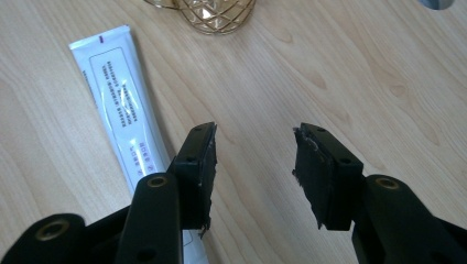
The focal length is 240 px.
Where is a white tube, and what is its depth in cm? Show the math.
Position in the image: (104, 52)
Edge pixels: (102, 118), (147, 98)
Span in the image = √((147 - 102)² + (118 - 98)²) = 49 px
Actual span ≈ 3.3 cm
Distance from the camera = focal length × actual span / span in the image = 240 × 3.3 / 49 = 16.2 cm
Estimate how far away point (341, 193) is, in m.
0.07
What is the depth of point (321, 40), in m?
0.22
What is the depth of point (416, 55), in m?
0.22
